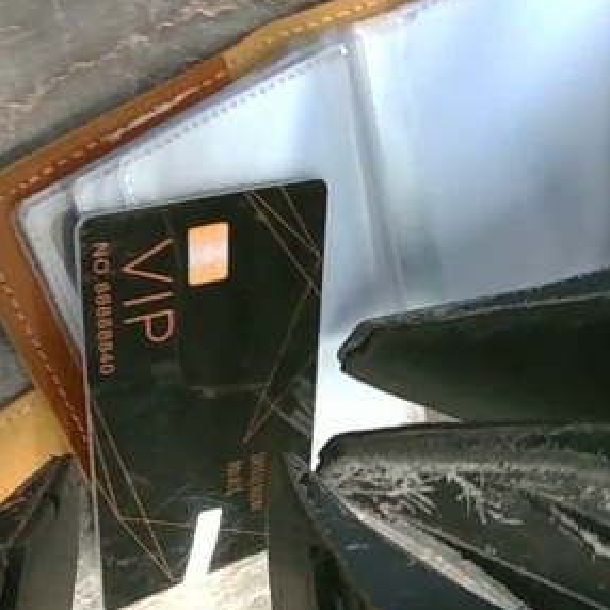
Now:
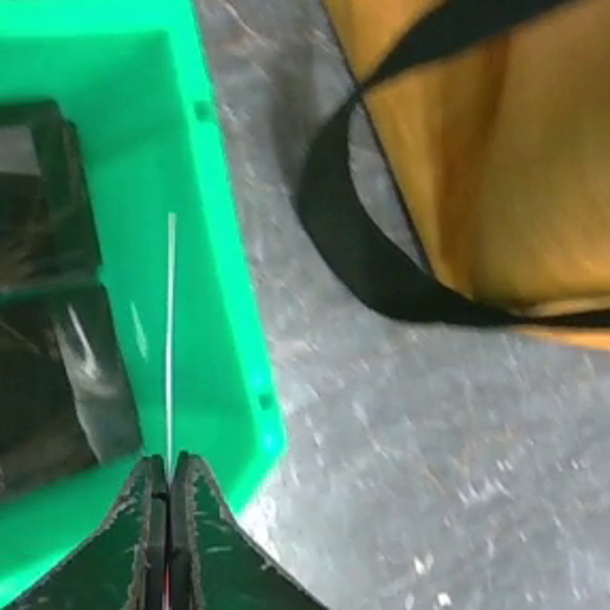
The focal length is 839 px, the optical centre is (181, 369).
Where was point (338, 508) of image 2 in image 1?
out of view
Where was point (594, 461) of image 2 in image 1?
out of view
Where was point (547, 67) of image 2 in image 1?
out of view
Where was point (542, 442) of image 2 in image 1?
out of view
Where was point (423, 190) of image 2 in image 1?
out of view
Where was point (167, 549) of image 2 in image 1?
on the gripper
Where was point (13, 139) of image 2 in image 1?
out of view
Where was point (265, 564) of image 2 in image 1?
on the gripper
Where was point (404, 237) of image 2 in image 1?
out of view
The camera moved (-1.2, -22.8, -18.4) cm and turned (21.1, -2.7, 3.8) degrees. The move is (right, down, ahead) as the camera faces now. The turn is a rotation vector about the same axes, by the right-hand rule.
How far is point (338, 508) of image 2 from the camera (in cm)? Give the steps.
In image 1: out of view, so can't triangulate
Estimated depth ≈ 37.5 cm
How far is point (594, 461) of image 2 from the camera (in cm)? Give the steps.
In image 1: out of view, so can't triangulate
Estimated depth ≈ 46.8 cm
